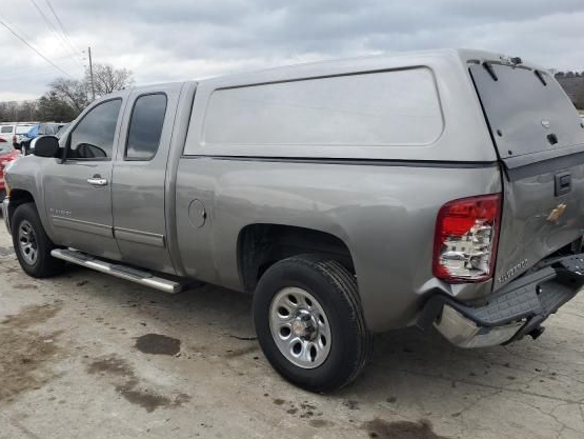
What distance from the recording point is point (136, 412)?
327 cm

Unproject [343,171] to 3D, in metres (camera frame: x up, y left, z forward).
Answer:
(0.27, -0.29, 3.05)

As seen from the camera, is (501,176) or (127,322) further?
(127,322)

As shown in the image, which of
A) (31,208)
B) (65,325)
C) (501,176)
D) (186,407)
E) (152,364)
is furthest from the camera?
(31,208)

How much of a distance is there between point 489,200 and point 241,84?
1911mm

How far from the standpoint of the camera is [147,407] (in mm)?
3315

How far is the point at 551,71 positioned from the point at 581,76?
3882 centimetres

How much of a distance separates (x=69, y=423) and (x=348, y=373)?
1.62m

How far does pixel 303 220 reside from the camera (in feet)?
10.5

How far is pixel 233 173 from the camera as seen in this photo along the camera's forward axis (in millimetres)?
3632

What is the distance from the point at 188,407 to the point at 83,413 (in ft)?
2.01

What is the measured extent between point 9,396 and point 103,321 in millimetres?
1292

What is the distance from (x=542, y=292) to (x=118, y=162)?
3331 millimetres

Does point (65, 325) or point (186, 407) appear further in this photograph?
point (65, 325)

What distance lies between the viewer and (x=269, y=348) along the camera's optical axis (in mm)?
3596

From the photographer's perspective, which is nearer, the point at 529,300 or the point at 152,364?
the point at 529,300

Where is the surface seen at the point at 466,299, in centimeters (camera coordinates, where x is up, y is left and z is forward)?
(-41, -89, 278)

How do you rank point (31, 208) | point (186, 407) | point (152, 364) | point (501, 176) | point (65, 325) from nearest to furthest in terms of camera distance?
1. point (501, 176)
2. point (186, 407)
3. point (152, 364)
4. point (65, 325)
5. point (31, 208)

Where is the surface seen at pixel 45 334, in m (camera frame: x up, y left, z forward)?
(-0.93, 2.00, 4.51)

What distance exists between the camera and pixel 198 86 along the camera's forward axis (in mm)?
4100

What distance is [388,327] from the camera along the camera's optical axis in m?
3.03

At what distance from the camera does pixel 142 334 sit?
4480 millimetres

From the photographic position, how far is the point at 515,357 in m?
3.92
